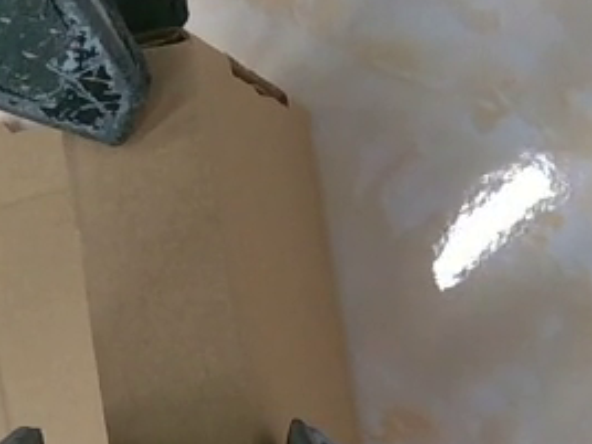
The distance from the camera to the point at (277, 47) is 224 mm.
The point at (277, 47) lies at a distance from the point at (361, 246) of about 54 mm.
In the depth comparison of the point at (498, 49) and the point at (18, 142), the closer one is the point at (498, 49).
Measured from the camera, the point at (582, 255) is 200 mm away.
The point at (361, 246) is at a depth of 217 mm.
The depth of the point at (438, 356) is 210 mm.
